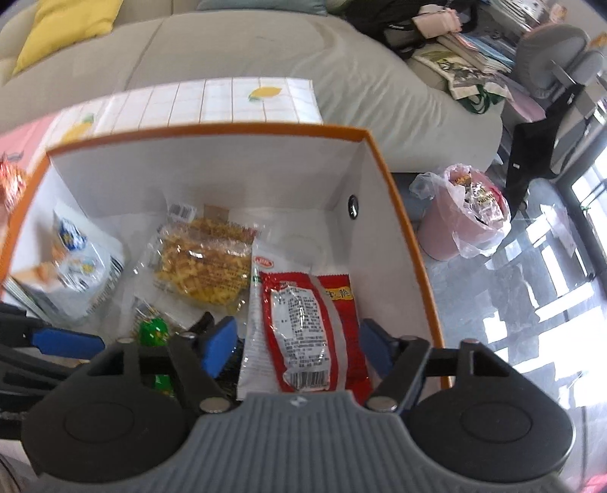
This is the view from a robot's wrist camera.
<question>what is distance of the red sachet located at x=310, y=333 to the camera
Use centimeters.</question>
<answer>21.3 centimeters from the camera.</answer>
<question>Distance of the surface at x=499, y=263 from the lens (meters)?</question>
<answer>Approximately 0.890 meters.</answer>
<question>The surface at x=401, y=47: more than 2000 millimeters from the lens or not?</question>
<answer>No.</answer>
